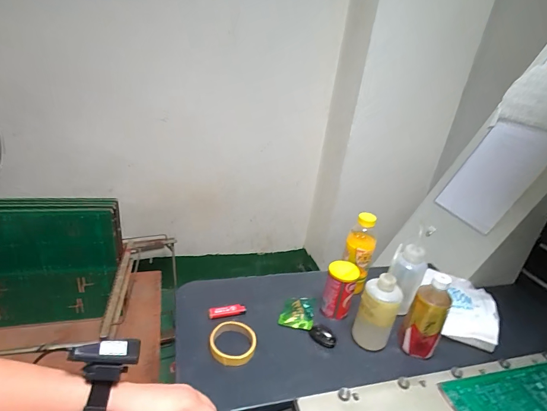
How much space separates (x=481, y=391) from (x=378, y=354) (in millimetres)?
187

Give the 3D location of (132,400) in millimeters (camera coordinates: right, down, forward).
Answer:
(-157, 216, 370)

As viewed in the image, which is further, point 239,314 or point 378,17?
point 378,17

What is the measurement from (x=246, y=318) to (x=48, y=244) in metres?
0.641

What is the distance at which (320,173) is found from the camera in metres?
1.881

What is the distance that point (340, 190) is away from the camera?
184.2 cm

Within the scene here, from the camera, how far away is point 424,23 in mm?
1329

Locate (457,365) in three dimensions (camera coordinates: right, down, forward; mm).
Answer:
(366, 319, 664)

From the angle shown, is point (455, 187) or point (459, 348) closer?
point (459, 348)

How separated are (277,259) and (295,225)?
0.760 feet

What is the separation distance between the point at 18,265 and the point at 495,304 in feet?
4.152

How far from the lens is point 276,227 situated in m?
2.037

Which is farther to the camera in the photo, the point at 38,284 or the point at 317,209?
the point at 317,209

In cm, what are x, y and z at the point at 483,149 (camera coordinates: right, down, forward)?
(63.7, -17.0, 100.9)

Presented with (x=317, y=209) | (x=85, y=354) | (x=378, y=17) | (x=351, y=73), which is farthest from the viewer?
(x=317, y=209)

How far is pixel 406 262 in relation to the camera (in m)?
0.754

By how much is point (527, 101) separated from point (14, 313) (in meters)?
1.624

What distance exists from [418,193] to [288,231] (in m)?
0.764

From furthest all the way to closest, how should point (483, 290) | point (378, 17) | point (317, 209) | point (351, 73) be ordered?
point (317, 209) > point (351, 73) > point (378, 17) > point (483, 290)

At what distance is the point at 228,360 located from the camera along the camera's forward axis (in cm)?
62.1

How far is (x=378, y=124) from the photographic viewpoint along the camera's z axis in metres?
1.608

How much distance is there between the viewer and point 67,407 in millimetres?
340

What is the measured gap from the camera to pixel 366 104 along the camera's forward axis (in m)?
1.503
